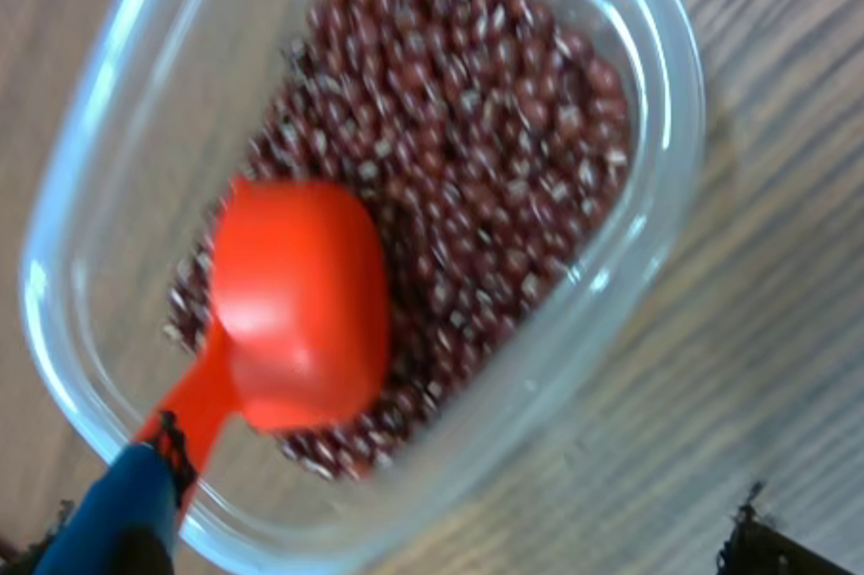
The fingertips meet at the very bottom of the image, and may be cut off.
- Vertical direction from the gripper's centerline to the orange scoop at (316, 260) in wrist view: up
